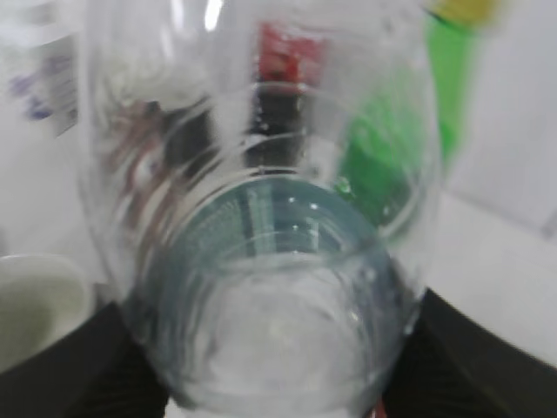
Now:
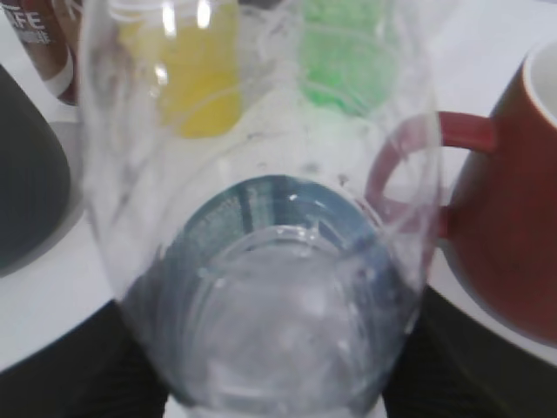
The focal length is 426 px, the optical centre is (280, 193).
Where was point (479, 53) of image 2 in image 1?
[430, 259]
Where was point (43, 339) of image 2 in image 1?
out of view
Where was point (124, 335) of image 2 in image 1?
on the gripper
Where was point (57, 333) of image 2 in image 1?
out of view
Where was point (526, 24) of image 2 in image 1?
[466, 231]
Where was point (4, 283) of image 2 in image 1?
out of view
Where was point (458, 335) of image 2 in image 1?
on the gripper
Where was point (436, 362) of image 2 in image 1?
on the gripper
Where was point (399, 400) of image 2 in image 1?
on the gripper
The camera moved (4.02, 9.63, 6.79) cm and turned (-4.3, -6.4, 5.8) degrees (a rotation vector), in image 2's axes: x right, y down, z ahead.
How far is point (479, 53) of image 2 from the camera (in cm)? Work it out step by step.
Same point in image 1: (430, 259)
Lens distortion: small
Corrected for the turn = (430, 259) rotated by (4.3, 6.4, -5.8) degrees = (489, 210)
Parallax in y = 210 - 53 = 157 px
Pixels from centre = 210 - 193 = 17 px
Depth = (focal length * move down - pixels from centre * move ahead) / parallax = (426 * 9.63 - 17 * 6.79) / 157 = (4102.38 - 115.43) / 157 = 3986.95 / 157 = 25.4 cm
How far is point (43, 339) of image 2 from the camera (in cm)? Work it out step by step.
Same point in image 1: out of view, so can't triangulate
Estimated depth: about 15.4 cm
